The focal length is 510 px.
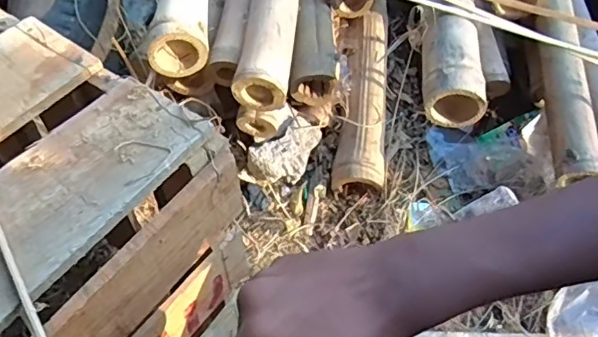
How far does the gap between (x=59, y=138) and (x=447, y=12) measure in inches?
20.06

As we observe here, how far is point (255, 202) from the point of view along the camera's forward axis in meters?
0.78

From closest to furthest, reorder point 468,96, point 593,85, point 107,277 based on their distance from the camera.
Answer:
point 107,277, point 468,96, point 593,85

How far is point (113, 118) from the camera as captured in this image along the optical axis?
37.5 cm

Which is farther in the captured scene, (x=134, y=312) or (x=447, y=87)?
(x=447, y=87)

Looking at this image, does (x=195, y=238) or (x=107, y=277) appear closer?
(x=107, y=277)

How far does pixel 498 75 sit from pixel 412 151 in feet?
0.61

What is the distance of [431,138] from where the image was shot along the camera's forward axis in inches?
33.58

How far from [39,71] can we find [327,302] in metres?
0.29

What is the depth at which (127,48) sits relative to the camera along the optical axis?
2.534 ft

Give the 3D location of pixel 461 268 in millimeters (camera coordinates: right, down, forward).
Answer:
(90, 55, 278)

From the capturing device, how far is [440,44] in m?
0.64

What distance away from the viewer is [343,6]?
0.87 metres

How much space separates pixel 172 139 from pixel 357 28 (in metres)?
0.62

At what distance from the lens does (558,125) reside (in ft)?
2.31

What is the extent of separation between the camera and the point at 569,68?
0.73 metres

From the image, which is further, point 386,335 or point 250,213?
point 250,213

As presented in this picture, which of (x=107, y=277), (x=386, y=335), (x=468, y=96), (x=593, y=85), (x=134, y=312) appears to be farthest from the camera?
(x=593, y=85)

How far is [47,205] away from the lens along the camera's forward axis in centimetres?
33.4

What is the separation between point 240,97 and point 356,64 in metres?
0.27

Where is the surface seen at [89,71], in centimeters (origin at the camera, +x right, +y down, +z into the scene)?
(-16.4, -7.7, 41.0)

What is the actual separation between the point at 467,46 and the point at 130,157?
0.45 metres

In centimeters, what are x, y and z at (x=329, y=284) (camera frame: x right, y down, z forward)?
(1.7, 6.3, 28.1)
